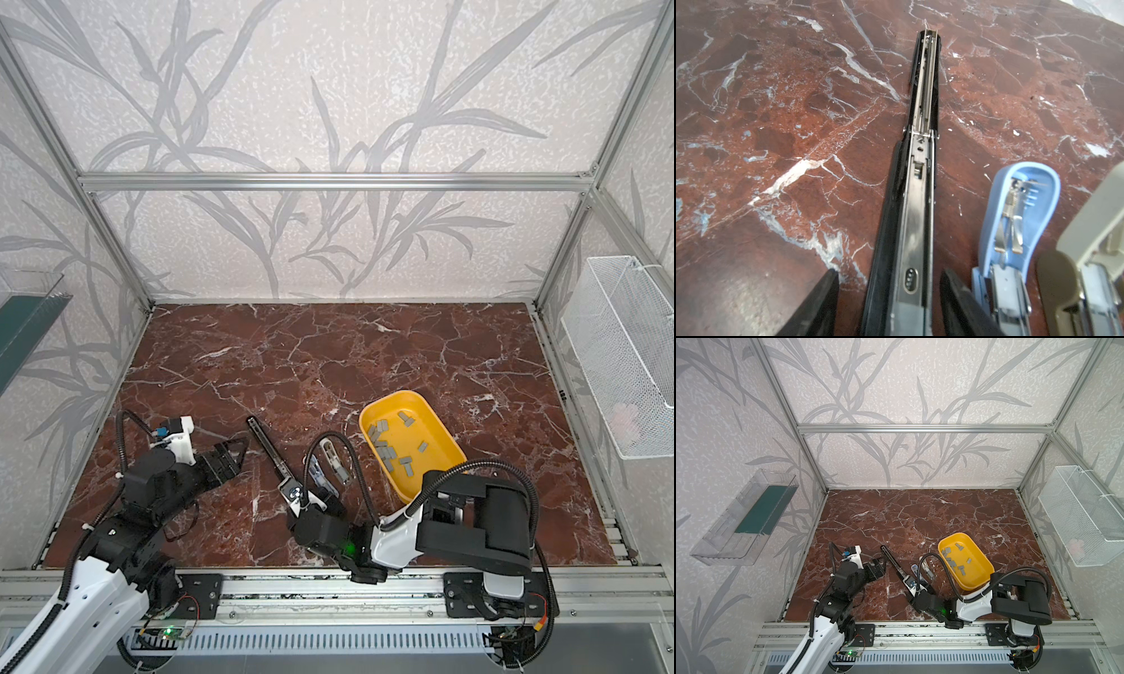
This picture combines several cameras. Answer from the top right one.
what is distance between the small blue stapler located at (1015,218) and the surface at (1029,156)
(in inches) 3.6 inches.
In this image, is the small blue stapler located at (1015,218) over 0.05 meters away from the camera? Yes.
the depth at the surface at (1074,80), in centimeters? 25.4 centimeters.
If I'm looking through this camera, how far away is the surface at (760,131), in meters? 0.144 meters.
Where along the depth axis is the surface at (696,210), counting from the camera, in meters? 0.108 meters.
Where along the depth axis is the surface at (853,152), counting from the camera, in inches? 5.8 inches.
